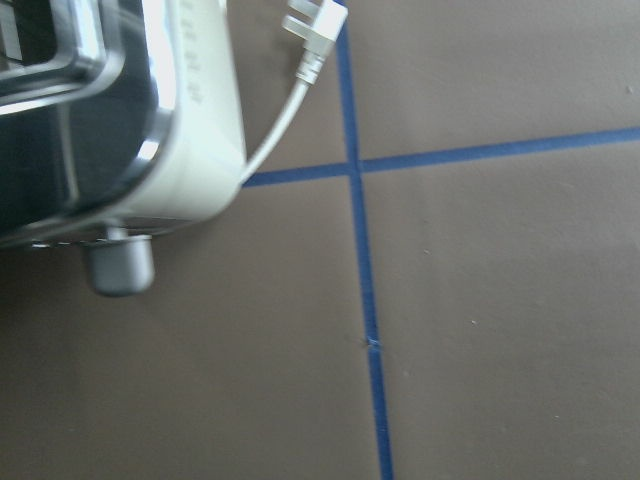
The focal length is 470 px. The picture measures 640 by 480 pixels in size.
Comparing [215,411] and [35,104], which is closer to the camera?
[35,104]

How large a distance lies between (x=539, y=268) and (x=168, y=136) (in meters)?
0.286

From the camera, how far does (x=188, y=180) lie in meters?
0.213

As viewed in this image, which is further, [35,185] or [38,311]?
[38,311]

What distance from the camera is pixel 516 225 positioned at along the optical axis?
0.343 metres

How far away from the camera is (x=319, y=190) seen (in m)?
0.343

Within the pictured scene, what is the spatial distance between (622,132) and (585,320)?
14.1 cm

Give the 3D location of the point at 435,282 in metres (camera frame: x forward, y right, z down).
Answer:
(0.346, 0.085, 0.030)

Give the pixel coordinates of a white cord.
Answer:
(293, 102)

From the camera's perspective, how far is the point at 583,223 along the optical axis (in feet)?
1.123

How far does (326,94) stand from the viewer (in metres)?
0.339

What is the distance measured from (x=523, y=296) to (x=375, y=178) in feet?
0.462

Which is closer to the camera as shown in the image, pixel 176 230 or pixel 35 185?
pixel 35 185

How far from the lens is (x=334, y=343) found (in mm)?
349

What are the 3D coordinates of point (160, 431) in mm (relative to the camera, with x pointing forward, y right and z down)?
(354, -122, 144)

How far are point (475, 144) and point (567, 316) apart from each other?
0.145 meters

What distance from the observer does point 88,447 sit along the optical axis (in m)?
0.354

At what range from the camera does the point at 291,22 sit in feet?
1.011
